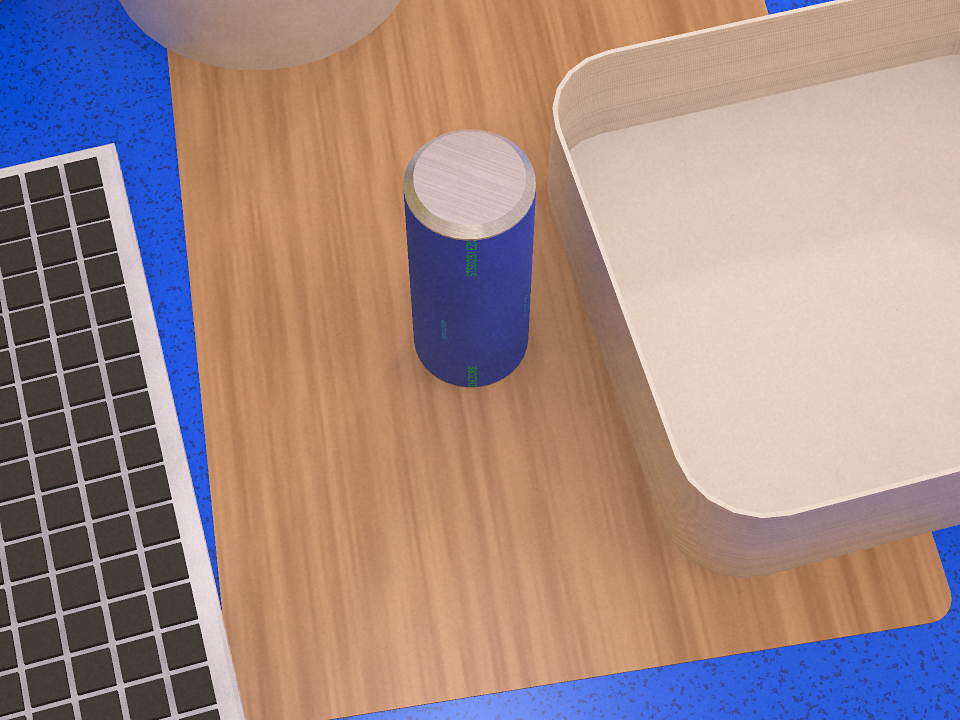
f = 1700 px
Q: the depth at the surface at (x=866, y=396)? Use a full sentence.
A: The distance between the lens and the surface at (x=866, y=396) is 77.8 cm.
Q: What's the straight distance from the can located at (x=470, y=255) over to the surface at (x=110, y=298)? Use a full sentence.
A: The distance from the can located at (x=470, y=255) to the surface at (x=110, y=298) is 20.0 cm.
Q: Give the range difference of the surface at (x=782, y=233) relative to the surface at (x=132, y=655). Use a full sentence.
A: Along the depth axis, the surface at (x=782, y=233) lies beyond the surface at (x=132, y=655) by 11.5 cm.
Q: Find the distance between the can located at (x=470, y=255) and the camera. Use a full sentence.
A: The camera is separated from the can located at (x=470, y=255) by 67.9 cm.
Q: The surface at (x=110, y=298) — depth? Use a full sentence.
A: The distance from the camera to the surface at (x=110, y=298) is 78.8 cm.
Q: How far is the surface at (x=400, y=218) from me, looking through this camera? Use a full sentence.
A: The range from the camera to the surface at (x=400, y=218) is 82.8 cm.
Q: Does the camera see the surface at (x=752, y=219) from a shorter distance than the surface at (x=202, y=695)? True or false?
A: false
